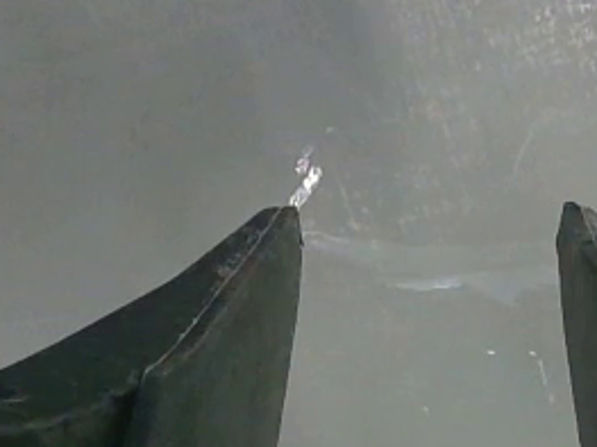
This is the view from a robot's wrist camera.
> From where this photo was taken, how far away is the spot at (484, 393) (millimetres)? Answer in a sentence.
Looking through the camera, the spot at (484, 393) is about 250 millimetres away.
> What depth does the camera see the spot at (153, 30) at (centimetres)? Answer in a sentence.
The depth of the spot at (153, 30) is 20.4 centimetres.
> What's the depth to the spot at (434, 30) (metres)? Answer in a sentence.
The spot at (434, 30) sits 0.212 metres from the camera.
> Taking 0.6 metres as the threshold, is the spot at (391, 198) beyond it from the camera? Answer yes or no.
No
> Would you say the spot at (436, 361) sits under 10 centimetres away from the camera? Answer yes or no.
No
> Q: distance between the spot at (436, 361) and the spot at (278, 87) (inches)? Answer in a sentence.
The spot at (436, 361) and the spot at (278, 87) sit about 3.5 inches from each other.
